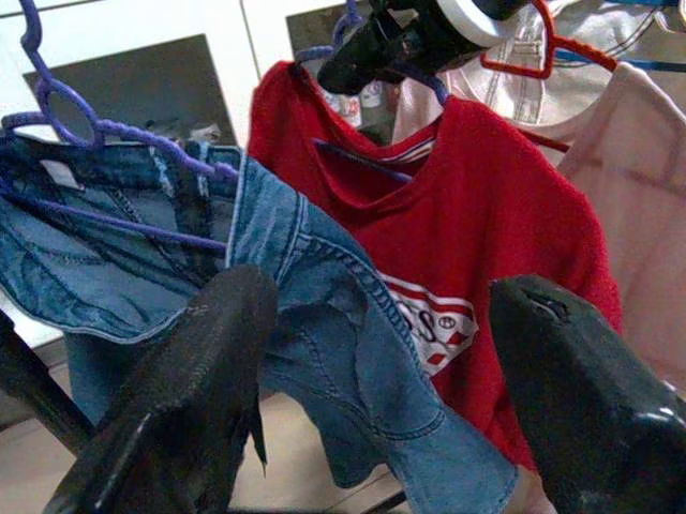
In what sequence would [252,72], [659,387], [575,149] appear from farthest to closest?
1. [252,72]
2. [575,149]
3. [659,387]

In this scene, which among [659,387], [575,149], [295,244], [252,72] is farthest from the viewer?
[252,72]

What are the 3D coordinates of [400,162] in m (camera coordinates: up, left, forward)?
(0.071, -0.041, 0.329)

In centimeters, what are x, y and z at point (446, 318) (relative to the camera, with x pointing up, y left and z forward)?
(-5.2, -8.6, 37.3)

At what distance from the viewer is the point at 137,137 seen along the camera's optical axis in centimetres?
23.7

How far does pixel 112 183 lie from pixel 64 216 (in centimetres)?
4.8

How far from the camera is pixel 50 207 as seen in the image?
0.285 m

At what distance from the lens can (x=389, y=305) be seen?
0.917ft

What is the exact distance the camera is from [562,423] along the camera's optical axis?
0.071 m

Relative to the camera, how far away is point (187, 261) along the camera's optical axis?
28.7 centimetres

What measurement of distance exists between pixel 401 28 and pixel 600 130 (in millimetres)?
194

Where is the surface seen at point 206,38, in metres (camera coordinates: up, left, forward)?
(0.325, 0.207, 0.645)

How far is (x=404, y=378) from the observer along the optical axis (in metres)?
0.326

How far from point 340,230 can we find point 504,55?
0.305m

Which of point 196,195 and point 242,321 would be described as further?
point 196,195

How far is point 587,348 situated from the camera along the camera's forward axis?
0.222 ft

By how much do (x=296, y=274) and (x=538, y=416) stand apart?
0.631 feet

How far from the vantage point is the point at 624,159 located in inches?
12.75

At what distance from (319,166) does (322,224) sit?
0.423 feet

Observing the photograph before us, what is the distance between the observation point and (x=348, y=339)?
0.329 meters

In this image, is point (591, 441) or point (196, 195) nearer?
point (591, 441)

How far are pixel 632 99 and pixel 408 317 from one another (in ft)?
0.777

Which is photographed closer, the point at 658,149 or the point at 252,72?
the point at 658,149
